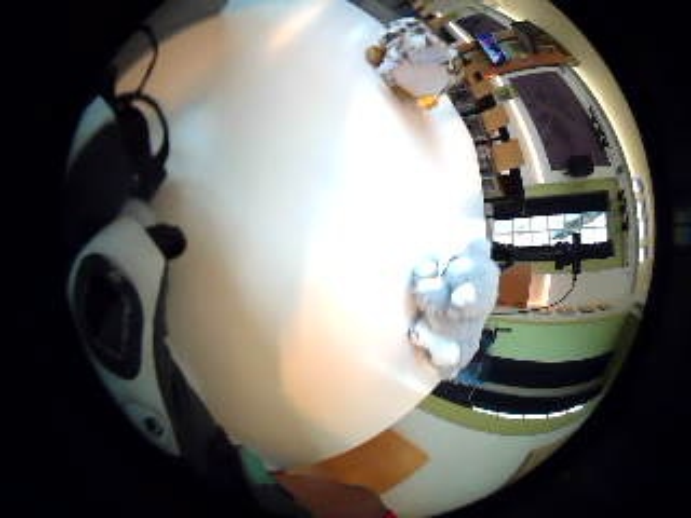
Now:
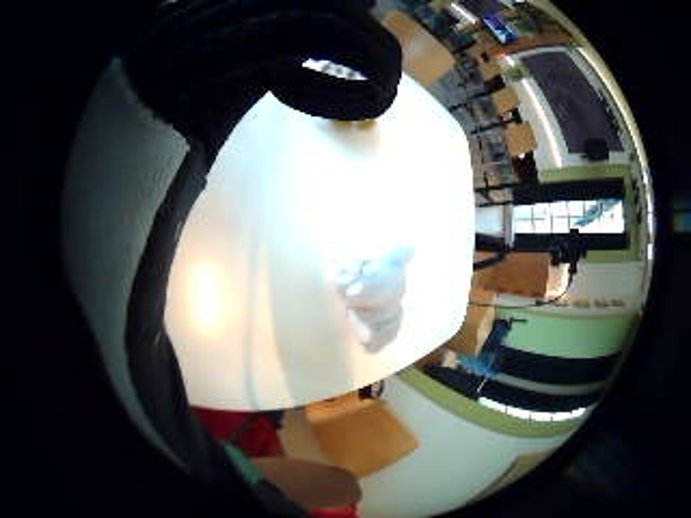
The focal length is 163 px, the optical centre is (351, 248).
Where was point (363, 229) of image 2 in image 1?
[428, 224]
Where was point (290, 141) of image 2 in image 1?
[361, 106]
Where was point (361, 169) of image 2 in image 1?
[421, 158]
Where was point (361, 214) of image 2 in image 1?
[426, 207]
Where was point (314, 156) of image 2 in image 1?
[385, 131]
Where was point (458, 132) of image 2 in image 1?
[466, 141]
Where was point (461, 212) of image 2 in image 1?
[474, 215]
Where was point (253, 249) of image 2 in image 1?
[321, 238]
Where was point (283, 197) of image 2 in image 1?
[360, 168]
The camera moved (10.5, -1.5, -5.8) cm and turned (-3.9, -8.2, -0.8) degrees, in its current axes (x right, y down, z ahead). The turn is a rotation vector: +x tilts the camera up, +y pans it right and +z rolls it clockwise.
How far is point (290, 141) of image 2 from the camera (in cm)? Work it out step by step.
In image 1: (361, 106)
Lens distortion: too large to triangulate
Depth ≈ 17.2 cm
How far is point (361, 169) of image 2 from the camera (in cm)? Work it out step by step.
In image 1: (421, 158)
Lens distortion: too large to triangulate
Depth ≈ 22.2 cm
